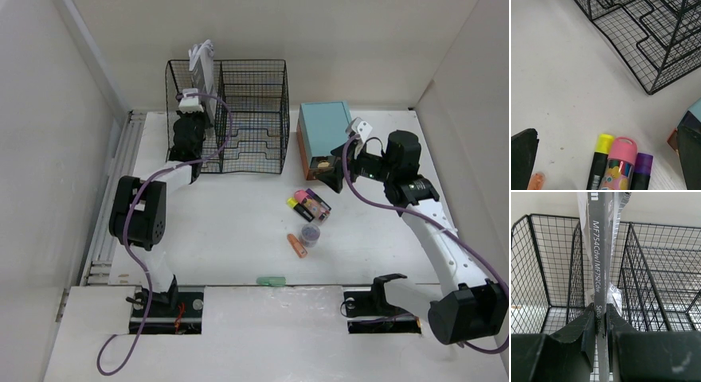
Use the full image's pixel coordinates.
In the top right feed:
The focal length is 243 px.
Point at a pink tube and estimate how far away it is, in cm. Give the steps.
Location: (615, 183)
Opposite edges: (601, 180), (630, 185)
Size in pixels = √((630 − 601)² + (185 − 180)²) = 29 px
Real size ≈ 4.3 cm
Distance = focal length × real size ÷ size in pixels = 243 × 4.3 ÷ 29 = 36.0 cm
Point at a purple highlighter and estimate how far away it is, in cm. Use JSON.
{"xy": [638, 189], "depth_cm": 36.3}
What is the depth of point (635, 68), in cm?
47.1
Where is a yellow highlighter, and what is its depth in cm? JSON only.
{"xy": [597, 167], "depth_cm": 38.1}
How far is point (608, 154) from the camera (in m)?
0.38
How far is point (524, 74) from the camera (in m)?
0.47
